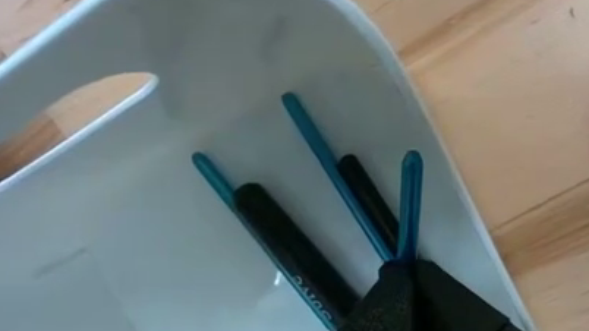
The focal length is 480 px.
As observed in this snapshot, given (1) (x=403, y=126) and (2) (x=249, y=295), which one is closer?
(1) (x=403, y=126)

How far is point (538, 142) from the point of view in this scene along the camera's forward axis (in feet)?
0.395

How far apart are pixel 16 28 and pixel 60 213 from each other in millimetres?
59

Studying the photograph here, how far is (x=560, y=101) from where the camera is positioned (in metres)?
0.117

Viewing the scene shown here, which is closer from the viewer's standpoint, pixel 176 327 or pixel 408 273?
pixel 408 273

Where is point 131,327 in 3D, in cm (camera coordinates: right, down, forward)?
(-5.7, 5.8, 17.4)

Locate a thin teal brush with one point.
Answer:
(408, 195)

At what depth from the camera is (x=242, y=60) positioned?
0.453 feet

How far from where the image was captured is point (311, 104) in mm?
136

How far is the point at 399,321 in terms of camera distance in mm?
72

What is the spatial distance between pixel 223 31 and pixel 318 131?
37 millimetres

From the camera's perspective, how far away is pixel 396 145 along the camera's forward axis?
130 mm

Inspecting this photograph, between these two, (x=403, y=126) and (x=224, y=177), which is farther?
(x=224, y=177)

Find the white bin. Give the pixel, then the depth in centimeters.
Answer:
(185,19), 13.7 centimeters

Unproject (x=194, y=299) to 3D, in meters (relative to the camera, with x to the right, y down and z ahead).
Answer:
(-0.033, 0.045, 0.164)

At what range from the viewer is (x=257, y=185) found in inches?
5.70

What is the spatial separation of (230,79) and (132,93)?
34 millimetres

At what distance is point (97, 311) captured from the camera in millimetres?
174

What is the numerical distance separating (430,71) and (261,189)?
0.059 metres
